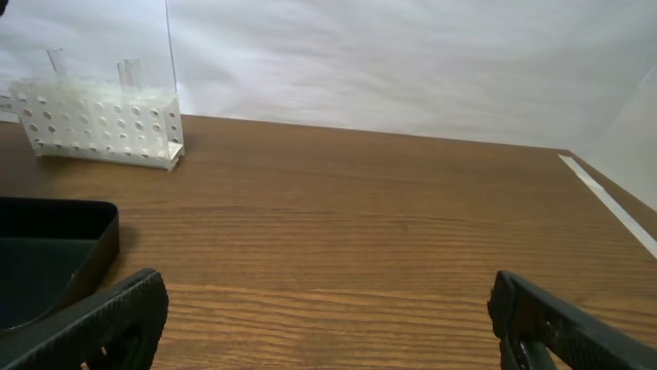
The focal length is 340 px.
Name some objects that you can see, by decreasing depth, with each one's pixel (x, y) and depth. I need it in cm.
white test tube rack: [128, 122]; 41.2 cm
black plastic tray: [54, 254]; 30.1 cm

